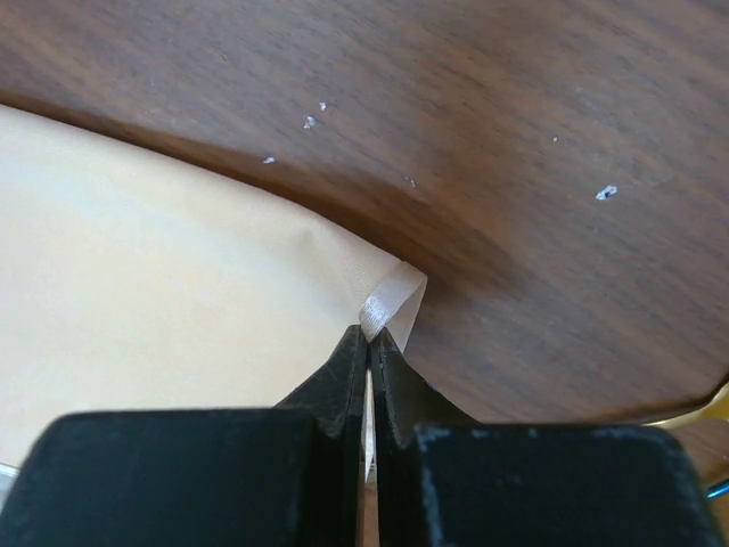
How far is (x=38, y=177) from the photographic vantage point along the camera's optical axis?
6.63 inches

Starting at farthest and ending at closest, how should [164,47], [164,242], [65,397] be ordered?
[65,397] > [164,242] > [164,47]

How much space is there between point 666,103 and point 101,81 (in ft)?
0.59

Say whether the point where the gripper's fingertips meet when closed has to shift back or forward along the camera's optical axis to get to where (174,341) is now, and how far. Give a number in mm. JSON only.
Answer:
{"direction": "forward", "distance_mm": 41}

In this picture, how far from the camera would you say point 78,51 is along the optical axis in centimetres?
15.0

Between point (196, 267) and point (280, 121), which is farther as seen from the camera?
point (196, 267)

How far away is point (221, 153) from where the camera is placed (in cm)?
15.5

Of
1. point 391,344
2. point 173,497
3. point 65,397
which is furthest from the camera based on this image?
point 65,397

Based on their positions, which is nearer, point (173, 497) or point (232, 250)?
point (173, 497)

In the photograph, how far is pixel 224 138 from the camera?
0.501 feet

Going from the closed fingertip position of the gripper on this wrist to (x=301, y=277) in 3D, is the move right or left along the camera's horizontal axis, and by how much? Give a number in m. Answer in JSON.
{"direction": "left", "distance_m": 0.025}

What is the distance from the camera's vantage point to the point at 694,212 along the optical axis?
5.31 inches

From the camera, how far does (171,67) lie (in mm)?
147

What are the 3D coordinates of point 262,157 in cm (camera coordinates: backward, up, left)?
(-15.3, 4.2, 3.8)

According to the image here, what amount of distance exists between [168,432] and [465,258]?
132 mm

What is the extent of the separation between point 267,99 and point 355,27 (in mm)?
36

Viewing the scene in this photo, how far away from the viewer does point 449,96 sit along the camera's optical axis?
135 mm

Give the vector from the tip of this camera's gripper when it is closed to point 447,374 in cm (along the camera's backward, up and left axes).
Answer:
(-2.5, -1.9, -3.0)

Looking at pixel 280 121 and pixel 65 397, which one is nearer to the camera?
pixel 280 121

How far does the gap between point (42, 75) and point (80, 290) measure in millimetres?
83

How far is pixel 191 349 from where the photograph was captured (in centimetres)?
19.0

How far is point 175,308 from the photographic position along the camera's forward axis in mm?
183

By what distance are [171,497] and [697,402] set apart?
18.6cm

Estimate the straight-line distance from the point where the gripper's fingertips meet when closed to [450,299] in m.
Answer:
0.03

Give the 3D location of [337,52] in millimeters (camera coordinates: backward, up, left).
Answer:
(-136, 69, 11)

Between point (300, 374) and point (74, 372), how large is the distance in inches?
4.50

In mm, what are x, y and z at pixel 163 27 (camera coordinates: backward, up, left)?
(-142, 81, 67)
